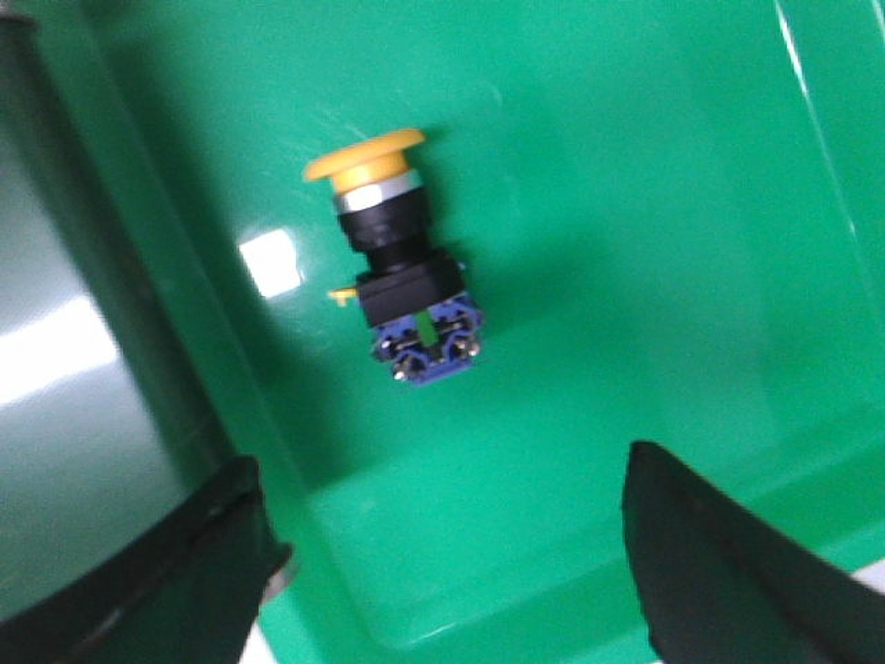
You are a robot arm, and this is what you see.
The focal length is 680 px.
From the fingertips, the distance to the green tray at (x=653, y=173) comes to 17cm.
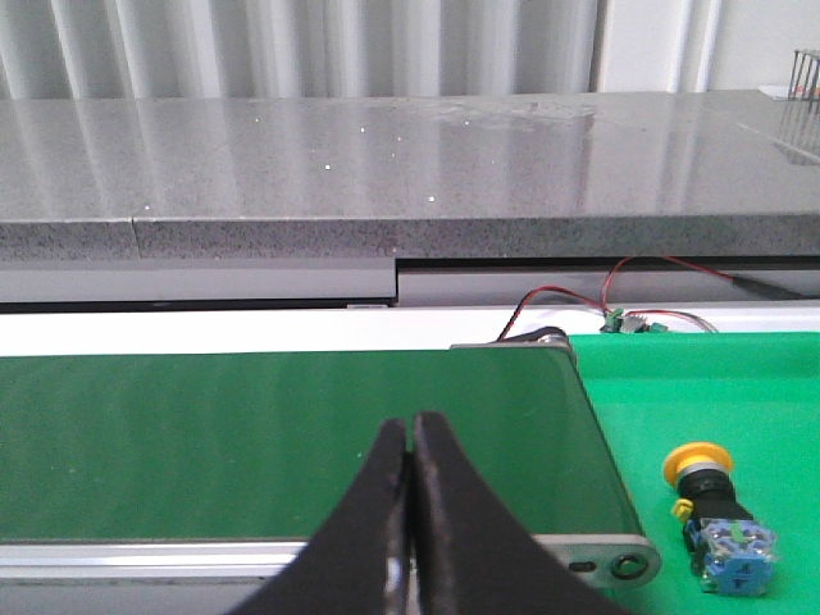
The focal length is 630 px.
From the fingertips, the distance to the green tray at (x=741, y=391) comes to 44cm.
